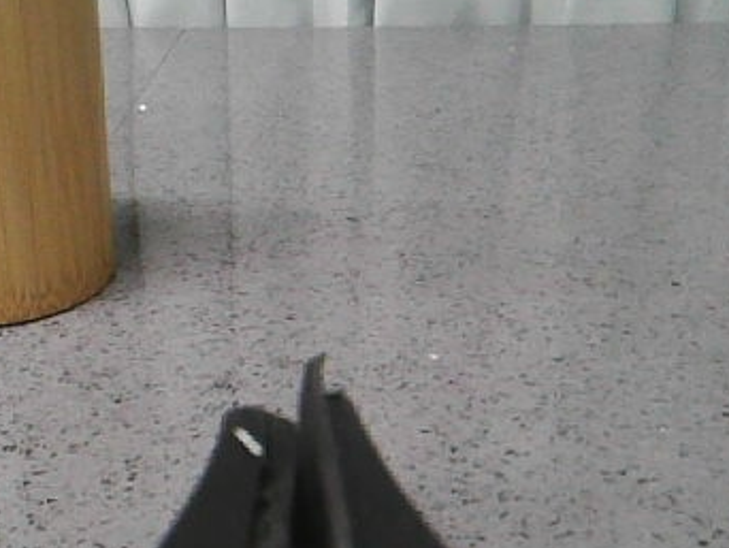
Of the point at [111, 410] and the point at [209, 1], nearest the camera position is the point at [111, 410].
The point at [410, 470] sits 0.283 metres from the camera.
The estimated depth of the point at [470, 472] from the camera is 0.282 metres.
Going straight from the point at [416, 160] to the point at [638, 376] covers 0.199 metres.
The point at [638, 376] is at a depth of 0.327 metres.
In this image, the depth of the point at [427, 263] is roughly 0.396 metres.
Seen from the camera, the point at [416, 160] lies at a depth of 0.498 metres.
